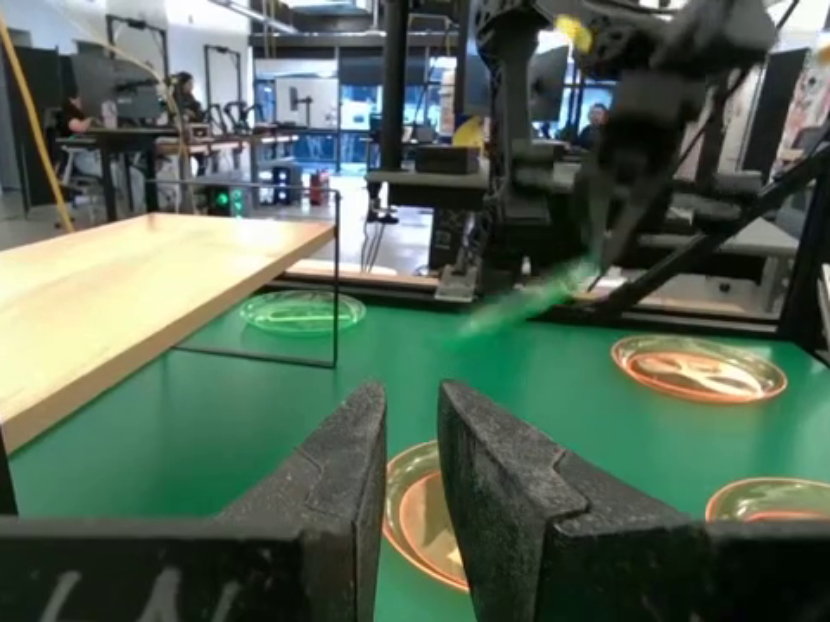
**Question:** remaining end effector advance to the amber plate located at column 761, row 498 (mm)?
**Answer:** 224 millimetres

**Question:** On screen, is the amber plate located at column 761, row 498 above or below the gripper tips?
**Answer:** below

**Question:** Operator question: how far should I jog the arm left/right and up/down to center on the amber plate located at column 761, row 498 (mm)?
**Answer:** 266 millimetres to the right; 196 millimetres down

